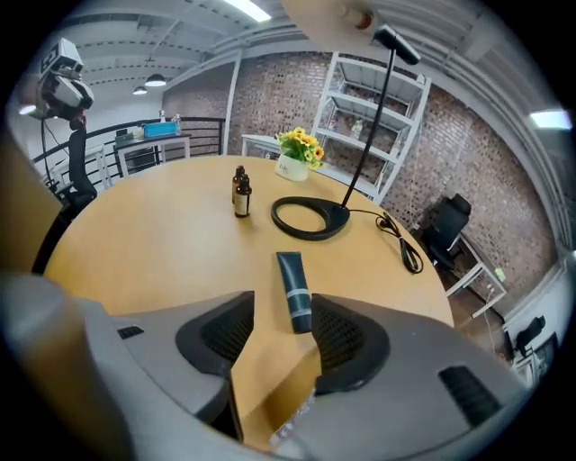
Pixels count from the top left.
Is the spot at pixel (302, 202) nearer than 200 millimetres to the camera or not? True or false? False.
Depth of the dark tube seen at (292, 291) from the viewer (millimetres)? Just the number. 148
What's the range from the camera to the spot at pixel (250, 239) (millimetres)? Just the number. 225
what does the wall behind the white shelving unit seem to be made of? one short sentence it seems to be made of brick.
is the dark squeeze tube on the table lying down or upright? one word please lying
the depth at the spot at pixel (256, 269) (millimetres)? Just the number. 182
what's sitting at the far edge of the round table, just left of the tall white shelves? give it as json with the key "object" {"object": "yellow flowers in a white pot"}
